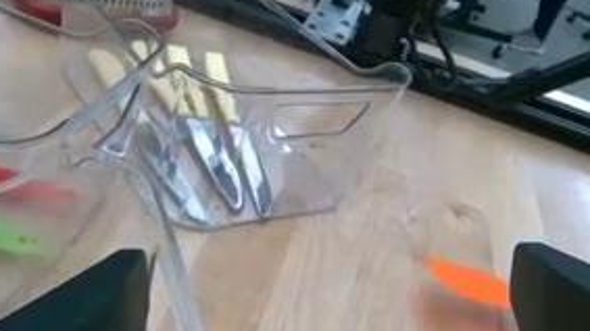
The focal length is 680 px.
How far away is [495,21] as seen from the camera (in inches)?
140.21

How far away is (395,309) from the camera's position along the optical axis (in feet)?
1.319

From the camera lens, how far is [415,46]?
710 millimetres

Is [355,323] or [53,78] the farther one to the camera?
[53,78]

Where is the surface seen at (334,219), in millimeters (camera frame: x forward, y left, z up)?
(465, -26, -37)

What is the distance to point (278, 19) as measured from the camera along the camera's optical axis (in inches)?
27.98

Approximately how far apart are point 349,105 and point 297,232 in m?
0.091

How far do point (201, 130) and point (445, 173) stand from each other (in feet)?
0.691

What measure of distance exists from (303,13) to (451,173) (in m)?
0.291

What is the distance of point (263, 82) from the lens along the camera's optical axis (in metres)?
0.605

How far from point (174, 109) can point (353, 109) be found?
16.0cm

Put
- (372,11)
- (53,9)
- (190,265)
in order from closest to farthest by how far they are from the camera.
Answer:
(190,265)
(53,9)
(372,11)

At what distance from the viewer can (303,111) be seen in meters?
0.388

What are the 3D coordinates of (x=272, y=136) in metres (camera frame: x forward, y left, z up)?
(0.397, 0.014, 0.017)

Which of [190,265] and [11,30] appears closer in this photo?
[190,265]

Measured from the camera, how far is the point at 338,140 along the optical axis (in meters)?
0.425

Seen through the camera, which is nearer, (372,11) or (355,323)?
(355,323)

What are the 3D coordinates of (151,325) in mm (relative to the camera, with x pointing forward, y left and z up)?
(333, 72, -79)

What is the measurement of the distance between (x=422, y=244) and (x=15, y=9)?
1.321 feet

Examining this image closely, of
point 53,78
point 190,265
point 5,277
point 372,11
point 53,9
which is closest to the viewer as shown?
point 5,277

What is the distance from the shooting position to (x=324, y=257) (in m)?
0.423

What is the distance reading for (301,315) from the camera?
373 mm

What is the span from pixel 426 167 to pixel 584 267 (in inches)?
18.75
